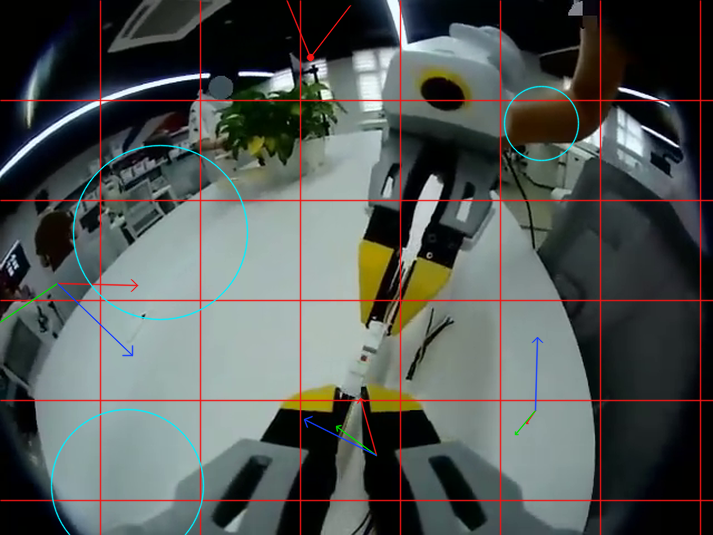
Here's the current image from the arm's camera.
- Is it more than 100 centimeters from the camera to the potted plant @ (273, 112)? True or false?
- false
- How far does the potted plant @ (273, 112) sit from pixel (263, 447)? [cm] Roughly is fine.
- 70 centimeters
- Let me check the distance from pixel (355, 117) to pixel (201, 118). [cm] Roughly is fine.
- 465 centimeters
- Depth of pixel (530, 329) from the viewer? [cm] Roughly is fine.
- 18 centimeters
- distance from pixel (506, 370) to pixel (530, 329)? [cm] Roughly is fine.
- 6 centimeters
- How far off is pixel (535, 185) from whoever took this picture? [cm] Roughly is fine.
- 265 centimeters
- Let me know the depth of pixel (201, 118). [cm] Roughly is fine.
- 100 centimeters
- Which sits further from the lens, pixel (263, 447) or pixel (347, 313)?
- pixel (347, 313)
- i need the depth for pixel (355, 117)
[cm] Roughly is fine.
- 464 centimeters
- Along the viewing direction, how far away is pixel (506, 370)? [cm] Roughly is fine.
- 16 centimeters
